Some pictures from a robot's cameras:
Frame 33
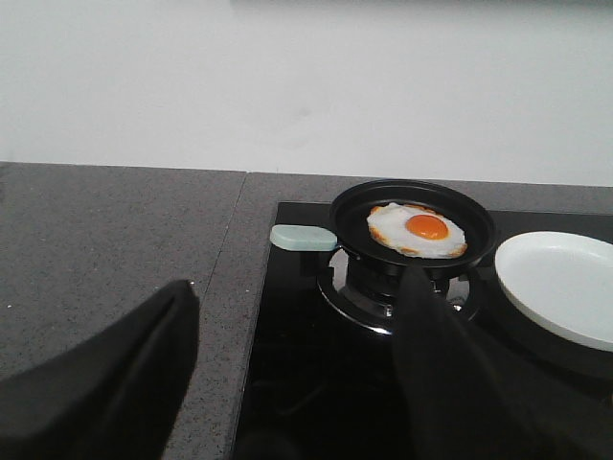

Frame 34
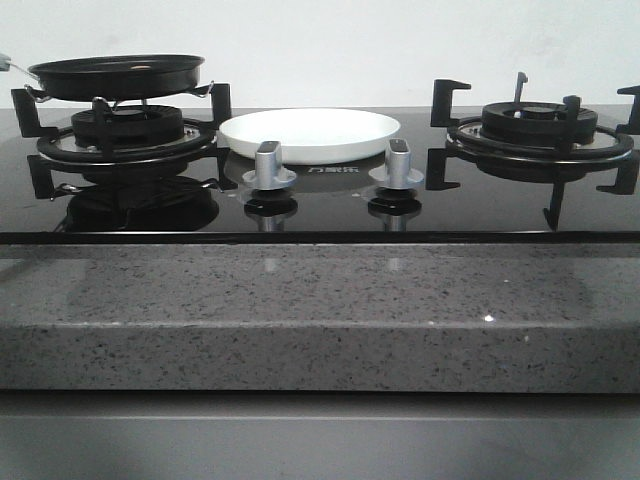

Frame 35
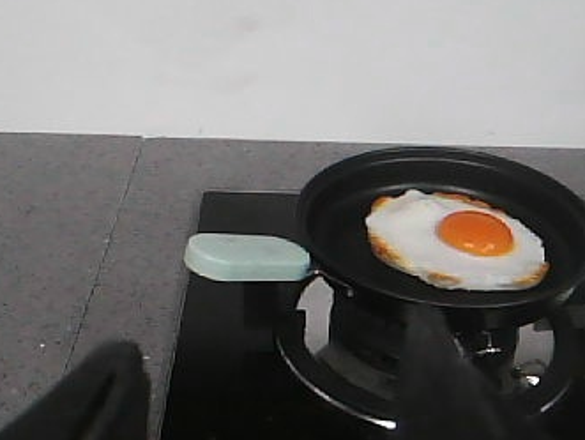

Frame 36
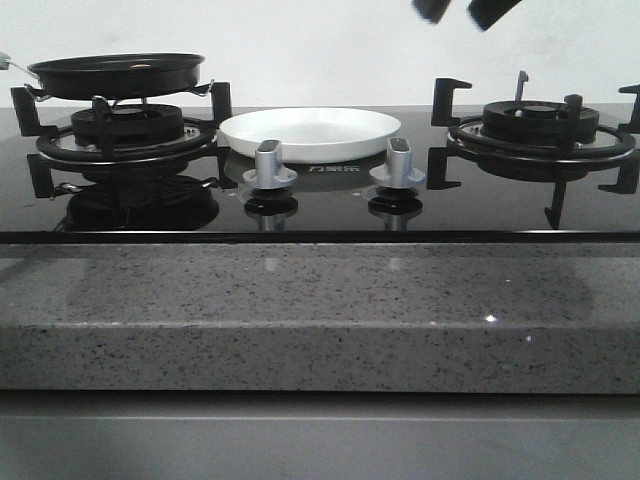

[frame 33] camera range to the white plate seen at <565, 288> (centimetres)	51.4
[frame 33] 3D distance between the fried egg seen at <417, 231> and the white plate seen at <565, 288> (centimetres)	18.5
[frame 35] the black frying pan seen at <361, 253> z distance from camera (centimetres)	47.7
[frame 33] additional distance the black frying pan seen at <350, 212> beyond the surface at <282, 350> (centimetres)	7.8
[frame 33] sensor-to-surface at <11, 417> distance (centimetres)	6.2
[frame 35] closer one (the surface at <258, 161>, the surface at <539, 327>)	surface at <539, 327>
